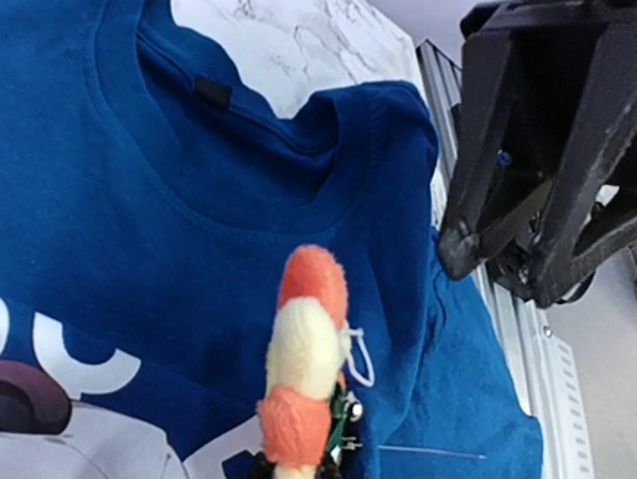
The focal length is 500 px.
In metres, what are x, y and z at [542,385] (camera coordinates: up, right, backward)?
(-0.101, 0.154, -0.311)

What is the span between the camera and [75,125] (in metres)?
0.147

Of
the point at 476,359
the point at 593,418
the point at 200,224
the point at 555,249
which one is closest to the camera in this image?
the point at 555,249

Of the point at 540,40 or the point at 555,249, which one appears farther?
the point at 540,40

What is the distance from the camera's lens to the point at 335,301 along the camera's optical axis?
88mm

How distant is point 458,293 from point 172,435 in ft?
0.552

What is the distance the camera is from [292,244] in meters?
0.184

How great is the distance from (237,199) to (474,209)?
85 mm

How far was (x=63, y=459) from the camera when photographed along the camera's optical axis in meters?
0.103

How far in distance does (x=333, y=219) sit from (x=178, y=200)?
0.064m

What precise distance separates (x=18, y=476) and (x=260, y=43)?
0.788 feet

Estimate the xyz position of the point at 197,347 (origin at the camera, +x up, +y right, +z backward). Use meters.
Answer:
(-0.032, -0.036, -0.143)

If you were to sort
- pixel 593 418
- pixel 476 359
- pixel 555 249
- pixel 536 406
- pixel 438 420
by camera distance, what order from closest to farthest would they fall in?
pixel 555 249, pixel 438 420, pixel 476 359, pixel 536 406, pixel 593 418

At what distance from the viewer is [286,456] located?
0.246ft

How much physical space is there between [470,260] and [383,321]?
0.128ft

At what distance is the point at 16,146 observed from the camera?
0.130m

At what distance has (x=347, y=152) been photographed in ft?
0.673

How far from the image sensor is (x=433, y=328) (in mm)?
218

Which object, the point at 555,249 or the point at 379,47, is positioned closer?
the point at 555,249

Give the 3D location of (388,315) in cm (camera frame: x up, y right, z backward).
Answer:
(-2.6, 2.4, -16.9)

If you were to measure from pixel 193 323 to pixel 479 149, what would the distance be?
0.099 meters

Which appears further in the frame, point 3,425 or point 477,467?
point 477,467

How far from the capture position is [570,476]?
283 mm
